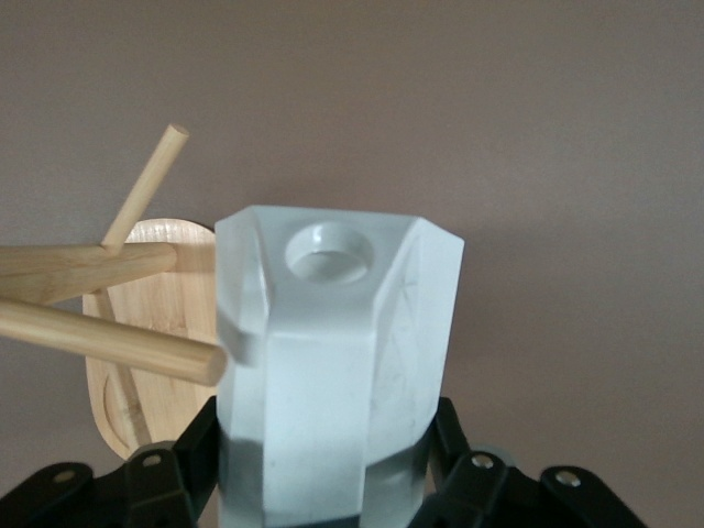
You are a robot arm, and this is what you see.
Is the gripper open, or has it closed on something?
Closed on an object
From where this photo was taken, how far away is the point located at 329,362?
The point located at 329,362 sits about 9.3 cm away.
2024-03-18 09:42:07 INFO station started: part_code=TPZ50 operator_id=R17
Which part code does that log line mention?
TPZ50
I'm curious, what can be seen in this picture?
A white, faceted object with a round hollow sits between two black gripper fingers, next to a pale wooden stand with pegs and a rounded base, against a plain greyish-brown background.
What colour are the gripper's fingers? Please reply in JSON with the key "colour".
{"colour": "black"}
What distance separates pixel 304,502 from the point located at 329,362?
I'd say 3.7 cm.
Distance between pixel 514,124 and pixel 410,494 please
Estimated: 37.2 cm.
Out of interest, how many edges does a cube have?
12 edges
